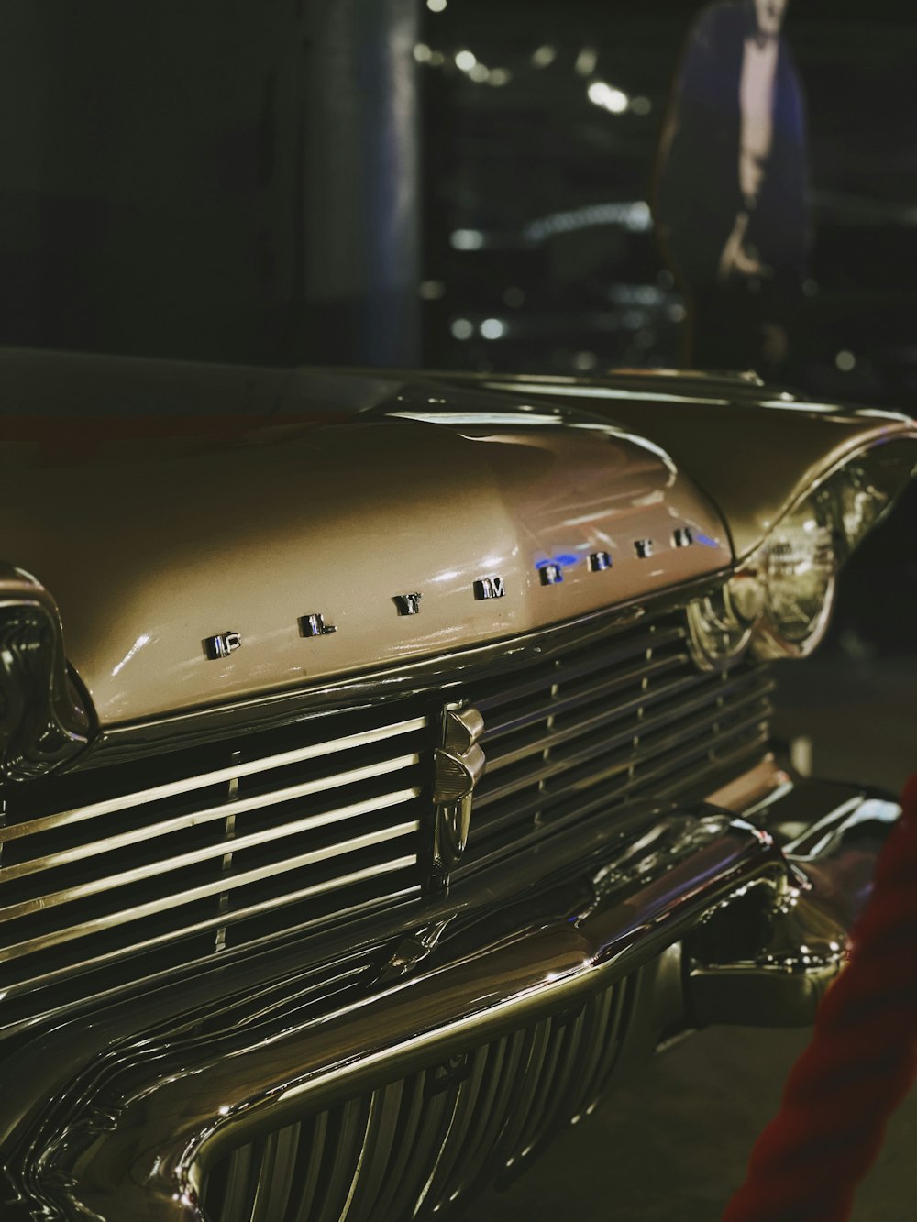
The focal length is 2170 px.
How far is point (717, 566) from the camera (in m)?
2.306
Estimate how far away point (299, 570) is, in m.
1.811
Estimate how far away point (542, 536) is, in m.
2.028
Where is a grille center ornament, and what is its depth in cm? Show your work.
Pixel: (455, 787)
Endpoints: (443, 890), (465, 707)
Apparent size = √((465 − 443)² + (890 − 707)²) = 184 px
Actual size ≈ 16.8 cm
Distance from the camera = focal length × actual size ÷ apparent size = 2170 × 16.8 ÷ 184 = 198.1 cm
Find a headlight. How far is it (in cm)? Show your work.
Pixel: (796, 566)
Endpoints: (706, 668), (909, 451)
Apparent size = √((909 − 706)² + (668 − 451)²) = 297 px
Actual size ≈ 34.4 cm
Distance from the camera = focal length × actual size ÷ apparent size = 2170 × 34.4 ÷ 297 = 251.3 cm
